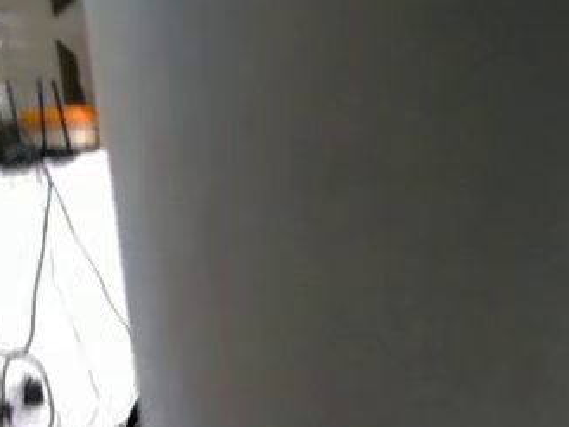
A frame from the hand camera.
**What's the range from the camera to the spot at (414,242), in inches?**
The distance from the camera to the spot at (414,242) is 1.7 in.

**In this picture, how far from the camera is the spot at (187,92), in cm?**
Measured from the camera, the spot at (187,92) is 4.4 cm away.

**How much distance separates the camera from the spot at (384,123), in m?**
The estimated depth of the spot at (384,123) from the camera is 0.041 m.

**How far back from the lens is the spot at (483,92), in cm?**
From the lens, the spot at (483,92) is about 4.0 cm away.

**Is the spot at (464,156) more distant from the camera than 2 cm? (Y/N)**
Y.

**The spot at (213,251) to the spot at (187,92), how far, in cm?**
distance from the spot at (213,251) to the spot at (187,92) is roughly 1.0 cm

